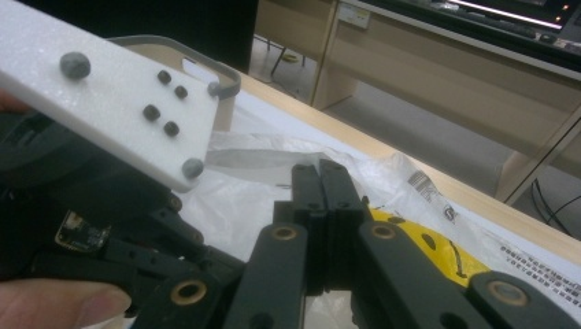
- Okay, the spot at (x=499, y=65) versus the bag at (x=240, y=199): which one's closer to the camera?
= bag at (x=240, y=199)
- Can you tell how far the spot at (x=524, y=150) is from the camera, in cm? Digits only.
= 138.1
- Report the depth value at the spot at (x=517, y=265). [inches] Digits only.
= 9.6
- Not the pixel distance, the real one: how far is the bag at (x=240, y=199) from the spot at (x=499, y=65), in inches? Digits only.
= 56.5
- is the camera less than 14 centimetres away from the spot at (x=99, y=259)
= Yes
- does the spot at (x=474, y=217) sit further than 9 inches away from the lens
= Yes
